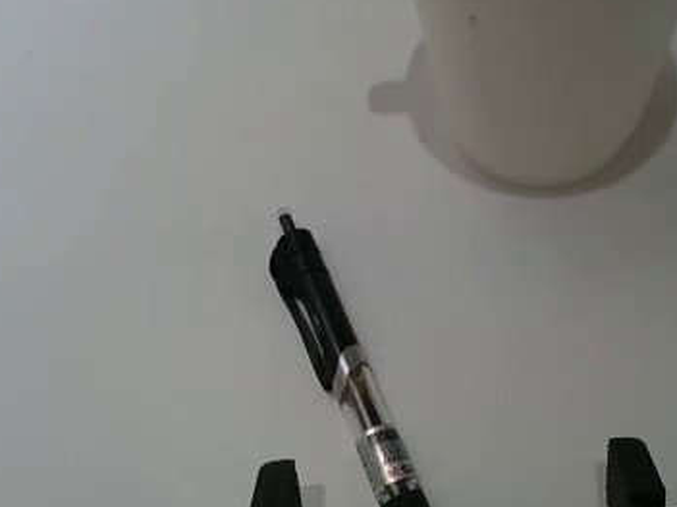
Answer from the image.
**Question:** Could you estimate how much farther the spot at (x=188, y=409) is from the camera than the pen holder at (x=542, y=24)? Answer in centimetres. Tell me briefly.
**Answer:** Estimated 5.8 cm.

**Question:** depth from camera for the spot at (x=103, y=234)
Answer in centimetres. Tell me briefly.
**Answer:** Estimated at 25.4 cm.

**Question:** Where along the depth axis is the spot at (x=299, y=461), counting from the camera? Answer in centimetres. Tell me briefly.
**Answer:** Looks like 21.0 cm.

